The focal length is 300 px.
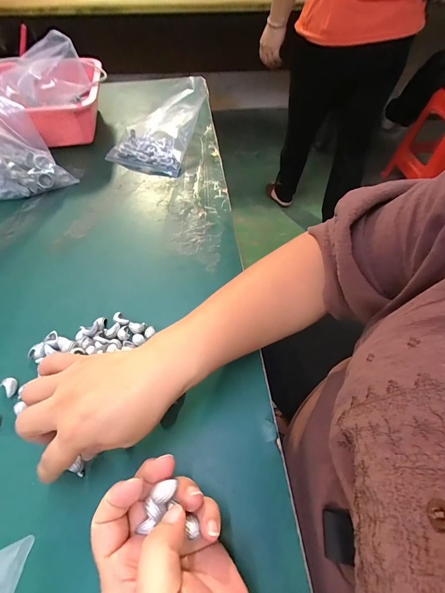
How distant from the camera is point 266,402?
293mm

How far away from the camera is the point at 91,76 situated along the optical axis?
54.0 centimetres

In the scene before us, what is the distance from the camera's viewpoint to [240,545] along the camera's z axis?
23.0 cm

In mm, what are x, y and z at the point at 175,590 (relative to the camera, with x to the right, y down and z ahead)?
(-24, 148, 150)

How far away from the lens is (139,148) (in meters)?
0.519

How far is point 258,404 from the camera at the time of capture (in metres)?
0.293

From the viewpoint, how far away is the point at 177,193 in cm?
47.7

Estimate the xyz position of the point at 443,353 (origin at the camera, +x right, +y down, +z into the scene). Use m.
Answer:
(0.128, 0.033, 0.173)

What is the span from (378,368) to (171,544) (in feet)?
0.547

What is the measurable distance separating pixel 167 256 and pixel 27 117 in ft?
1.064

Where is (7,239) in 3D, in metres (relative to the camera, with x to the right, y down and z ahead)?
(-0.300, -0.080, 0.416)

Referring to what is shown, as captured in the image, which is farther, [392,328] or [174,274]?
[174,274]

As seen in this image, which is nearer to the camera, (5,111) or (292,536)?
(292,536)

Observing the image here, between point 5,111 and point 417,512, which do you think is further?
point 5,111

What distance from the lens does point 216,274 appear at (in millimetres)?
383

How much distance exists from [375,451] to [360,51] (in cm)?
100.8

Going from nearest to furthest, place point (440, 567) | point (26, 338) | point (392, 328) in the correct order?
1. point (440, 567)
2. point (392, 328)
3. point (26, 338)

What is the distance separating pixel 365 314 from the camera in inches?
10.89

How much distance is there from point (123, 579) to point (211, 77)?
215.4 centimetres

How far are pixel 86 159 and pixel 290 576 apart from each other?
0.626 m

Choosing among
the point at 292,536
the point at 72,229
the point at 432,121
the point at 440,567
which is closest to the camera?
the point at 440,567

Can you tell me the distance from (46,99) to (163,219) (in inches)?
13.58

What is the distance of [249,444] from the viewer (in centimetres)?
27.3
